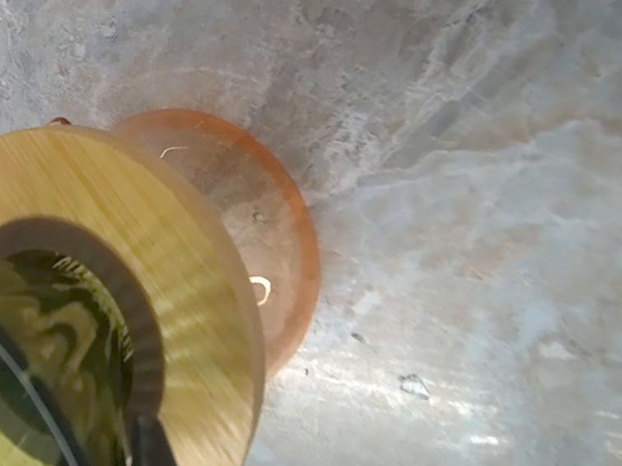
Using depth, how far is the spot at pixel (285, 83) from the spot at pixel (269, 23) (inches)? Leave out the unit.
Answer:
0.8
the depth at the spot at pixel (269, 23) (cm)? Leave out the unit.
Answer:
20.3
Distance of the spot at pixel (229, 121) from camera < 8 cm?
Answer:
No.
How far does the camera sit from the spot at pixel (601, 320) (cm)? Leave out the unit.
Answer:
21.2
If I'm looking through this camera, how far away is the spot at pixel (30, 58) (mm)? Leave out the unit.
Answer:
220
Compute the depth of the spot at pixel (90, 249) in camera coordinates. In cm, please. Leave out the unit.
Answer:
12.2
